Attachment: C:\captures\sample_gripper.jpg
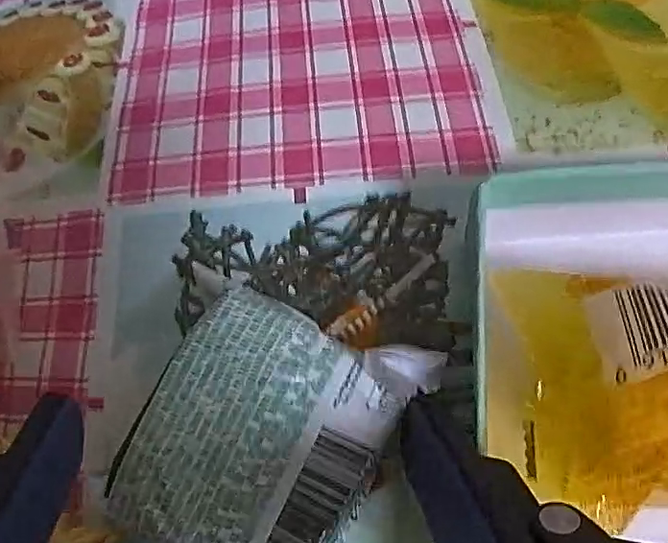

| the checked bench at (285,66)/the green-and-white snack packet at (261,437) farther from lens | checked bench |
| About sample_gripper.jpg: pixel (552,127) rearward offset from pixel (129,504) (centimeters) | 6 |
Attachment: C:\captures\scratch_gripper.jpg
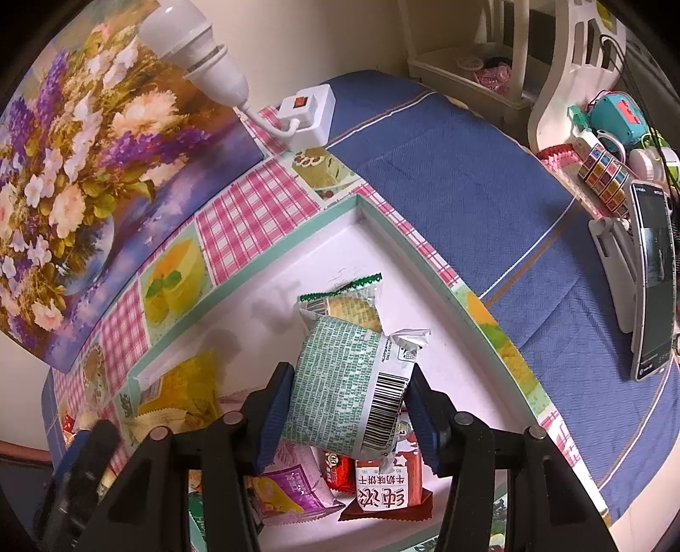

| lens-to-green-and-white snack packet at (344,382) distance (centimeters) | 11 |
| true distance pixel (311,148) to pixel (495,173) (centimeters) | 20 |
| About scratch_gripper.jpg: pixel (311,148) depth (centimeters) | 27 |
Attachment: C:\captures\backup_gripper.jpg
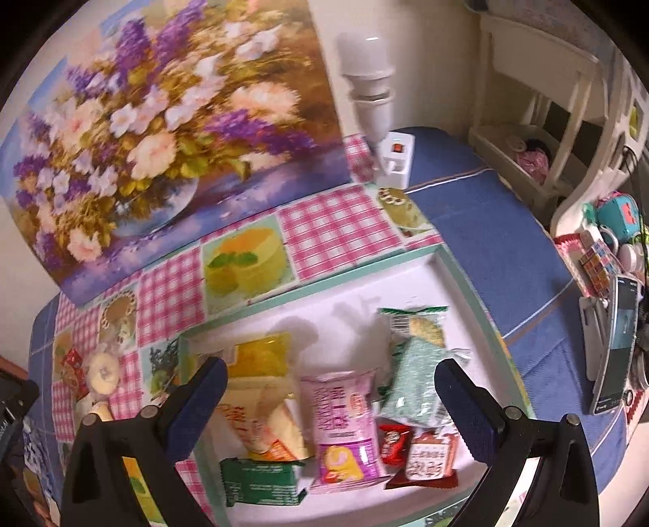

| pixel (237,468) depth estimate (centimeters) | 16 |
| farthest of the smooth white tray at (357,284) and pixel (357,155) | pixel (357,155) |
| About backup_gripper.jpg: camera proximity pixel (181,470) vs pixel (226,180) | pixel (181,470) |
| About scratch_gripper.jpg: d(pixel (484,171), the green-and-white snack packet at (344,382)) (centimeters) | 23 |
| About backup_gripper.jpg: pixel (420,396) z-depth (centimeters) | 15 |
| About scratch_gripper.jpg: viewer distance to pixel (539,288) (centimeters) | 16 |
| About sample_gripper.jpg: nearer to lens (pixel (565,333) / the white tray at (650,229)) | pixel (565,333) |
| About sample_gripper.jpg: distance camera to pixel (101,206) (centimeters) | 18 |
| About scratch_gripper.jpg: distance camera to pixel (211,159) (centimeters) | 25 |
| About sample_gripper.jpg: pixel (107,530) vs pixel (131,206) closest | pixel (107,530) |
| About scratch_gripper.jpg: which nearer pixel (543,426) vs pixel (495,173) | pixel (543,426) |
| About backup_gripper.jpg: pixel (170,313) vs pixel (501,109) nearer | pixel (170,313) |
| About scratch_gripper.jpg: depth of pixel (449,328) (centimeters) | 17 |
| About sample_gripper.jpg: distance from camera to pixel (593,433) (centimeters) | 11 |
